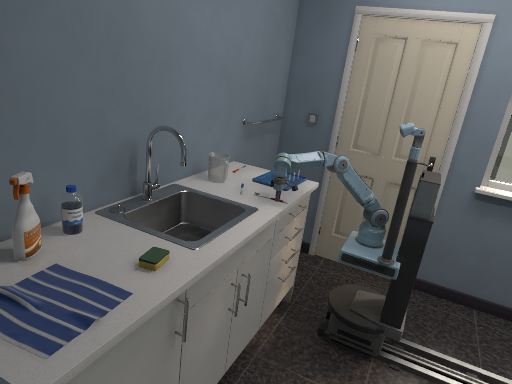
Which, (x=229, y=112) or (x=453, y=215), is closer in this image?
(x=229, y=112)

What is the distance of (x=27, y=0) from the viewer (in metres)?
1.134

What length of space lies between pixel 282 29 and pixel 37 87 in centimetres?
199.8

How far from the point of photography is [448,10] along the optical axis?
2528 mm

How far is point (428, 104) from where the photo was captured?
2.721m

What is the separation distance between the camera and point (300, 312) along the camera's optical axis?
259.0 cm

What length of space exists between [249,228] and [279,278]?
74.6 cm

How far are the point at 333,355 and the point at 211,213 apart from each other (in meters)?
1.150

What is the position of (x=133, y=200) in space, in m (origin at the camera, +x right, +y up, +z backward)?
(-0.558, -0.039, -1.720)

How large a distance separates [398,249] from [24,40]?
6.581 feet

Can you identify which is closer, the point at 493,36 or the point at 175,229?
the point at 175,229

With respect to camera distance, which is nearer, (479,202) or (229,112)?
(229,112)

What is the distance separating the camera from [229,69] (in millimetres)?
2265

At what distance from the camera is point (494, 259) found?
2.771 metres

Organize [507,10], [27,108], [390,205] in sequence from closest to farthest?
[27,108]
[507,10]
[390,205]

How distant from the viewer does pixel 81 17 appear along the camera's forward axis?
1.308 m

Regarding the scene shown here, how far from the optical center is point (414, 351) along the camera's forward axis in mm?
2346

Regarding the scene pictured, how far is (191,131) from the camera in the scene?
6.802ft

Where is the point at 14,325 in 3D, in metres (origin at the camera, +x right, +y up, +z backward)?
(-0.578, -0.320, -0.904)

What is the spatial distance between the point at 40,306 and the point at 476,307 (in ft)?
9.885

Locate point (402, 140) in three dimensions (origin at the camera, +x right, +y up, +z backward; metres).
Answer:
(1.109, 0.390, -2.858)

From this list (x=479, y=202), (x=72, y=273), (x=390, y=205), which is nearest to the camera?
(x=72, y=273)

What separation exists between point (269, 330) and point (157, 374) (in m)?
1.245
